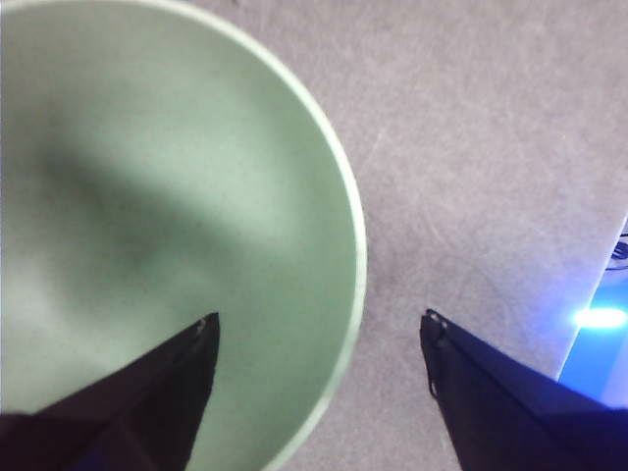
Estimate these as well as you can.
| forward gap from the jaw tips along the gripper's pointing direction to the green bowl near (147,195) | 8.6 centimetres. |
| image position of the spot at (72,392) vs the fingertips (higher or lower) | Lower. |
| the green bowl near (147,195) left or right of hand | Left. |
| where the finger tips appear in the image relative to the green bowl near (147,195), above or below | Below. |
